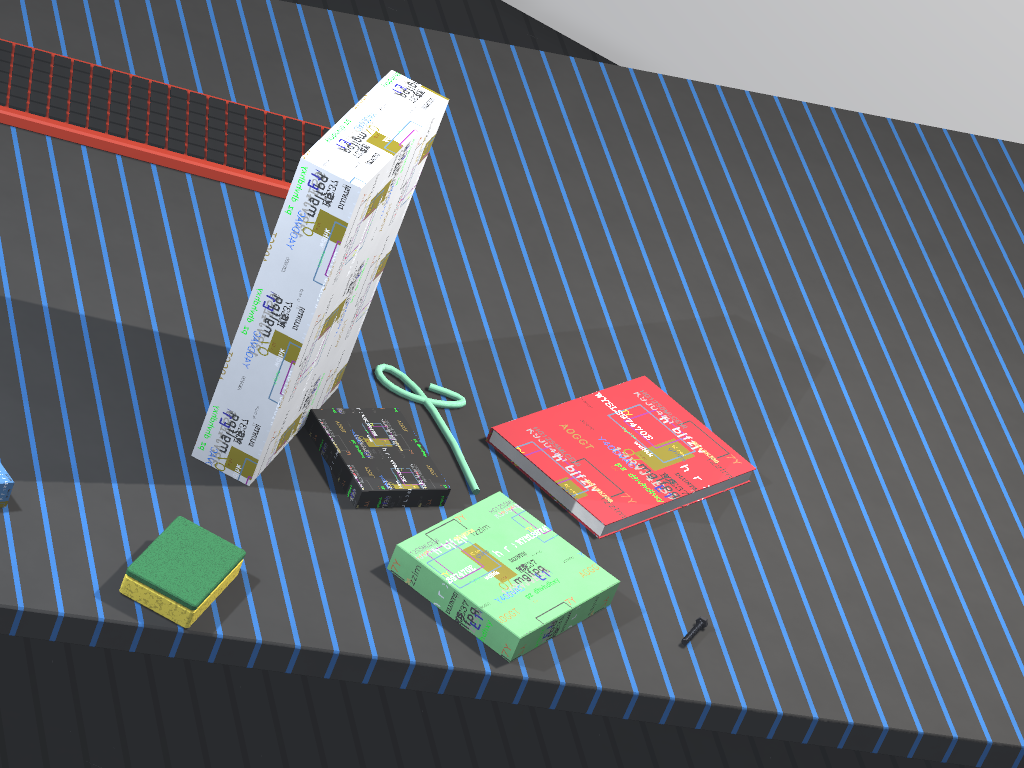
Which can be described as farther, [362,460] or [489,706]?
[489,706]

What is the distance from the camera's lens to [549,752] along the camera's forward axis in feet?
15.467

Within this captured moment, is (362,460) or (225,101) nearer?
(362,460)

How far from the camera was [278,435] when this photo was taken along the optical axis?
364.8 cm

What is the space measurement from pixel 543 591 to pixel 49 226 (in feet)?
1.952

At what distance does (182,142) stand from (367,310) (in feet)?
1.168

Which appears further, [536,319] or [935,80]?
[935,80]

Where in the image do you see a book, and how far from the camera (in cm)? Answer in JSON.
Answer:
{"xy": [620, 456], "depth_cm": 383.4}

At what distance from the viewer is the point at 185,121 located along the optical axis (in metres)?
4.049

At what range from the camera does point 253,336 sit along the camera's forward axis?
3568mm

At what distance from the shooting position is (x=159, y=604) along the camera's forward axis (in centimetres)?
344.6

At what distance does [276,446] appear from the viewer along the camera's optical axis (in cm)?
366.4

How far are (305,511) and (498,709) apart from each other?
1.152m

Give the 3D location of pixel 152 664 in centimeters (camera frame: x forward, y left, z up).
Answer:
(460.6, 38.4, -30.0)

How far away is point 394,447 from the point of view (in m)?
3.718

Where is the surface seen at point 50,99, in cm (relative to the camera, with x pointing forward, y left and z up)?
(399.8, 42.8, 26.4)

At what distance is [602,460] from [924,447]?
0.385 meters

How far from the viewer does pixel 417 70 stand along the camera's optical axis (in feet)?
14.132
